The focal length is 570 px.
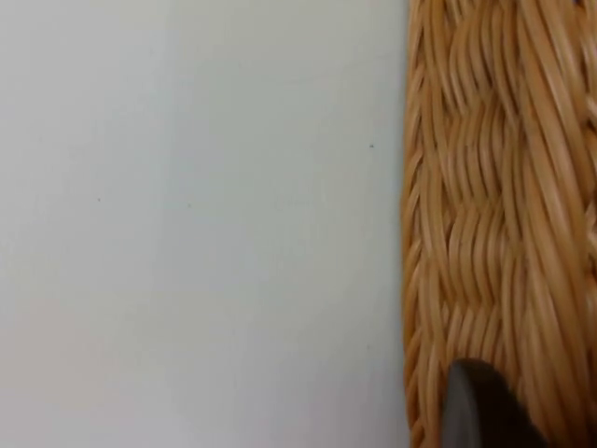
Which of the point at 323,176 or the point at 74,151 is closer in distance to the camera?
the point at 74,151

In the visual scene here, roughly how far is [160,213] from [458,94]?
0.270 ft

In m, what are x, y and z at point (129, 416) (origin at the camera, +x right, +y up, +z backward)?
(-0.045, -0.047, -0.149)

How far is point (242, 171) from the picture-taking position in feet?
0.543

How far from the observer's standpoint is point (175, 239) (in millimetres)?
156

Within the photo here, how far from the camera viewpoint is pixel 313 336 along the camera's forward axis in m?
0.174

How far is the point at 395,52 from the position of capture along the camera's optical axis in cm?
19.1

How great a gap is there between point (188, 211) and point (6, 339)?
0.054 meters

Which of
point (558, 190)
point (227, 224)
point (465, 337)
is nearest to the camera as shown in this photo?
point (558, 190)

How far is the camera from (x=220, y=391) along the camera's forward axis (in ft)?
0.527

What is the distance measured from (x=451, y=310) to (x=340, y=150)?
0.221 feet

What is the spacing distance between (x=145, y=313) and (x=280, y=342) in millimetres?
41

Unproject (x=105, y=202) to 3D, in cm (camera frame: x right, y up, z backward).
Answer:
(-5.0, 0.8, -14.8)

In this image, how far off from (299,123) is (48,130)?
70 mm

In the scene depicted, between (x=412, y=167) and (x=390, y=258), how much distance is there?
0.044 m

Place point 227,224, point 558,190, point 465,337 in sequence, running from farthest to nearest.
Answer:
point 227,224, point 465,337, point 558,190

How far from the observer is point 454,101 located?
0.142 meters

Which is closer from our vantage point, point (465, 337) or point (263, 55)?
point (465, 337)

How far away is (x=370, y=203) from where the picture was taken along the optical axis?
18.5cm

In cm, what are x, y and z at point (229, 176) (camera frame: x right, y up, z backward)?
(-2.1, 1.7, -16.4)

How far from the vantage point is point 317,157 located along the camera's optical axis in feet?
0.580

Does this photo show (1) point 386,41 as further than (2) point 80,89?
Yes

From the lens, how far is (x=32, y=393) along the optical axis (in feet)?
0.454
